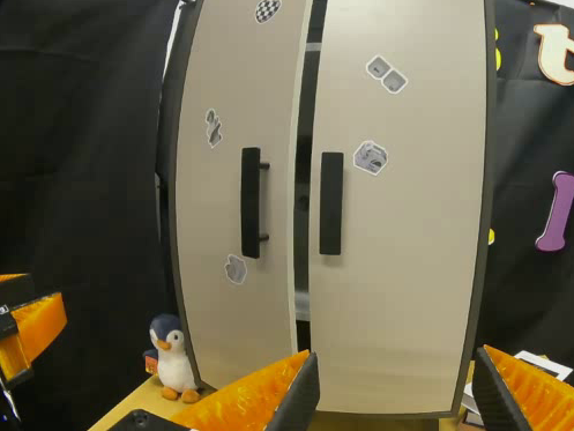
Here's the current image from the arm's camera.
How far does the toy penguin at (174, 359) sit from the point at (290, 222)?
approximately 19.5 inches

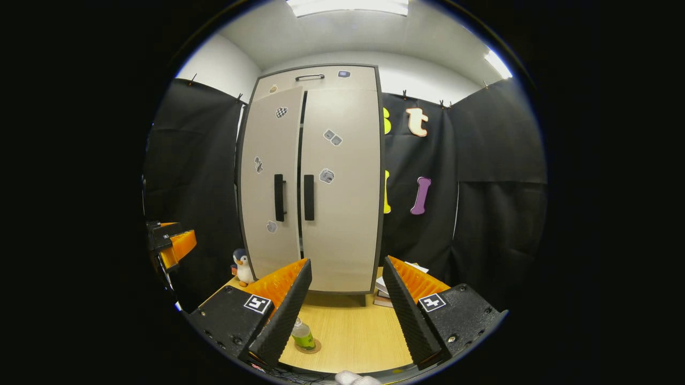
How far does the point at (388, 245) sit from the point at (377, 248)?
approximately 22.7 inches

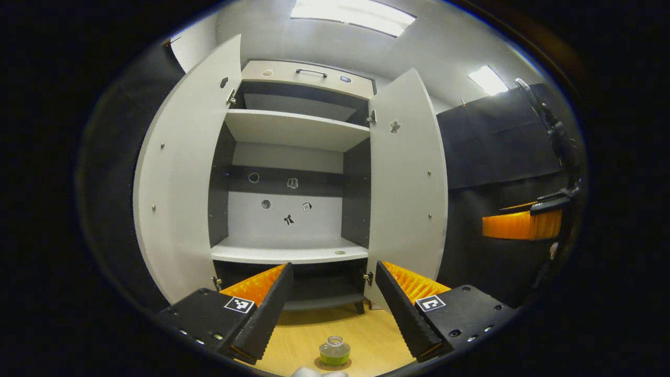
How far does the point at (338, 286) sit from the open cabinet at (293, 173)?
approximately 21.1 inches

